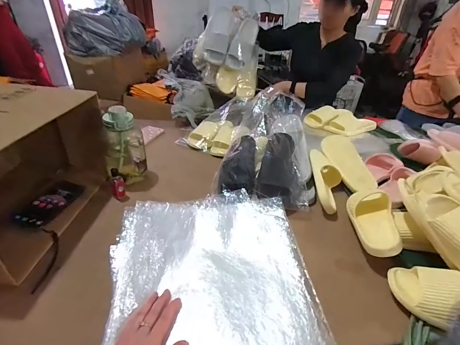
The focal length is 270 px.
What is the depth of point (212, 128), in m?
1.051
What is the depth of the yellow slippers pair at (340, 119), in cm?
118.5
